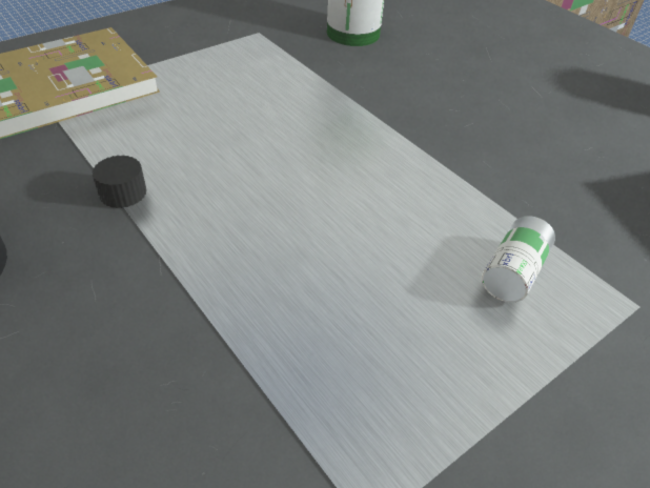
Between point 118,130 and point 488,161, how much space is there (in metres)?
0.34

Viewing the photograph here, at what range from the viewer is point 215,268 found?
0.43m

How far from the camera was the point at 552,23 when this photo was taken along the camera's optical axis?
0.74 m

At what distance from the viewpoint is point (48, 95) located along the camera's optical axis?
0.54 m

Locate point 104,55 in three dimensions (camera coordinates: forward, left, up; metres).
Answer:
(0.600, 0.226, 0.193)

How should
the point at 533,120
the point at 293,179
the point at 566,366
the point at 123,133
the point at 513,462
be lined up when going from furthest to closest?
1. the point at 533,120
2. the point at 123,133
3. the point at 293,179
4. the point at 566,366
5. the point at 513,462

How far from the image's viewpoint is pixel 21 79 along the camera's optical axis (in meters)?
0.56

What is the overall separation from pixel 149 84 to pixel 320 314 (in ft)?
1.05

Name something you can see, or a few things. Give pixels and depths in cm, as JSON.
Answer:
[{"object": "battery", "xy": [519, 259], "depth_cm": 40.0}, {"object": "cap", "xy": [119, 181], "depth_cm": 45.3}]

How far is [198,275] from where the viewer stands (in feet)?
1.38

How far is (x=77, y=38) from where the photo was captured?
622 millimetres

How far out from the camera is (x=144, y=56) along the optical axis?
63.9cm

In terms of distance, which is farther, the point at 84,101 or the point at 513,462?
the point at 84,101

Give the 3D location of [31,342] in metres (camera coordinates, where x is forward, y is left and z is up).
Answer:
(0.377, 0.189, -0.063)

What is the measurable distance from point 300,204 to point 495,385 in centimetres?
20.8

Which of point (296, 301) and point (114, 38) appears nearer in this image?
point (296, 301)

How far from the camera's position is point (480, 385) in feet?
1.21

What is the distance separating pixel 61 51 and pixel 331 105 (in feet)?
0.93
